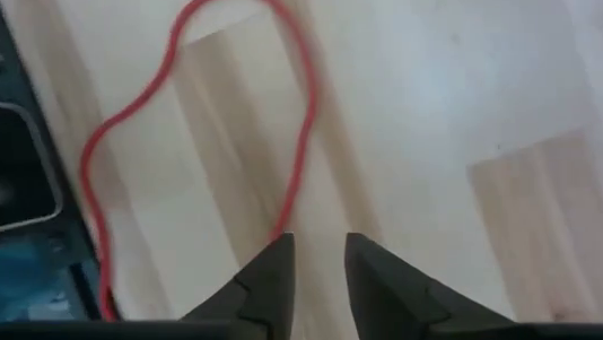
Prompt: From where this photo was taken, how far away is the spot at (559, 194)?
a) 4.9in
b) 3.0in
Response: a) 4.9in

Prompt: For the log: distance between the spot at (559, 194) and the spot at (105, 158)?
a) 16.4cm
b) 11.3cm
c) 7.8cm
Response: a) 16.4cm

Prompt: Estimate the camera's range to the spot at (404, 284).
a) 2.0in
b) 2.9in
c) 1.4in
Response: b) 2.9in

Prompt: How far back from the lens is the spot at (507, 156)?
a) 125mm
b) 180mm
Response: a) 125mm

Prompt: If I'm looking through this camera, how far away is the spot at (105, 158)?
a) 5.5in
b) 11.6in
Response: a) 5.5in

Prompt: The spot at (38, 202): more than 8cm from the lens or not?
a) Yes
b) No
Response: a) Yes

